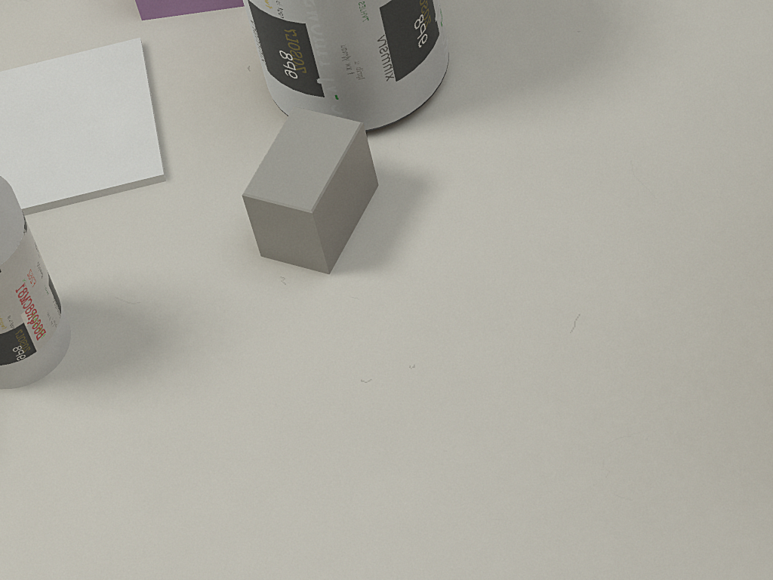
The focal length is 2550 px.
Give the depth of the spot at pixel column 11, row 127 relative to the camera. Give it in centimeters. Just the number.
102.8
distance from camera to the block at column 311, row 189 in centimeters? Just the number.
93.8
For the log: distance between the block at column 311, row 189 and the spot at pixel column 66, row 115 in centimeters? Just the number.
13.9
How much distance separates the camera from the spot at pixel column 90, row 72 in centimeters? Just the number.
104.0
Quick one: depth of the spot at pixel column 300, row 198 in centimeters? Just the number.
93.6
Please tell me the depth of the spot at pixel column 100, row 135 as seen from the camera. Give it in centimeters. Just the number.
101.7
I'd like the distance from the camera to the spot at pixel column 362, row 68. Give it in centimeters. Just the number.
96.9
